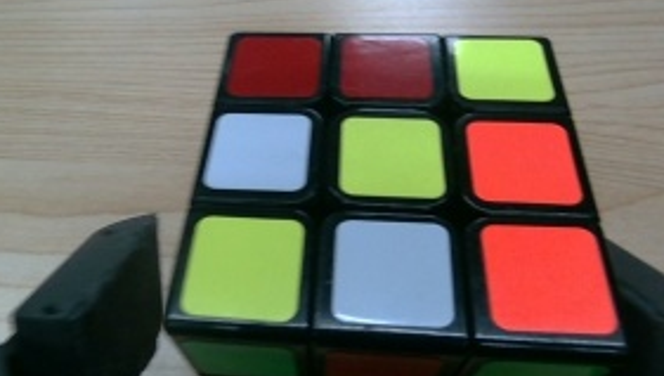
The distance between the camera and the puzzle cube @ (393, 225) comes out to six centimetres.
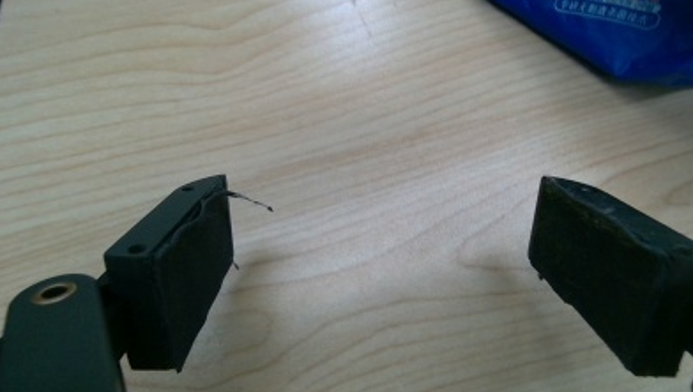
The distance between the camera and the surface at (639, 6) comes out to thirteen centimetres.
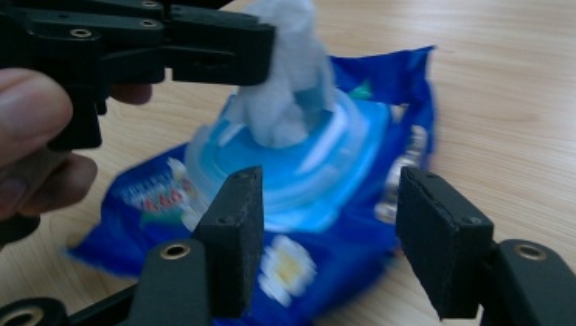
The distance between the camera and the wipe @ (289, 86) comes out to fifteen centimetres.
